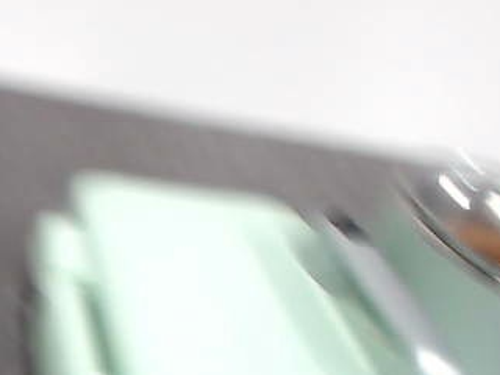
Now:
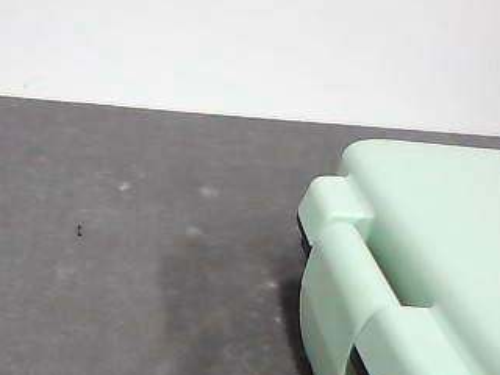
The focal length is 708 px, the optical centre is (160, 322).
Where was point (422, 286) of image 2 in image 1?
[113, 355]
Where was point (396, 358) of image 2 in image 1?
out of view
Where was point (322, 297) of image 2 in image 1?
[44, 343]
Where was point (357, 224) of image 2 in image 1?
[77, 278]
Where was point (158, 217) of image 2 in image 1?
out of view
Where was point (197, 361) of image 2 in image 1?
out of view
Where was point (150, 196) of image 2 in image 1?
out of view
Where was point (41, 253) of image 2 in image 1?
out of view
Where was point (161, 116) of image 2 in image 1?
out of view
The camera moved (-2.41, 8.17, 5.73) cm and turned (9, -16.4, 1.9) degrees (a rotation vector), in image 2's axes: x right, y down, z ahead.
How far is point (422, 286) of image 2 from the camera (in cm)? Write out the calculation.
Same point in image 1: (113, 355)
Lens distortion: small
Without the rotation = (113, 355) rotated by (-9, 16.4, -1.9) degrees = (323, 469)
Parallax in y = 469 - 286 = 183 px
Pixels from centre = 469 - 322 = 147 px
Depth = (focal length · move down - pixels from centre · move ahead) / parallax = (708 · 8.17 - 147 · 5.73) / 183 = (5784.36 - 842.31) / 183 = 4942.05 / 183 = 27.0 cm
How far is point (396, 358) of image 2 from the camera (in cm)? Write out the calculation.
Same point in image 1: out of view, so can't triangulate
Estimated depth ≈ 23.9 cm
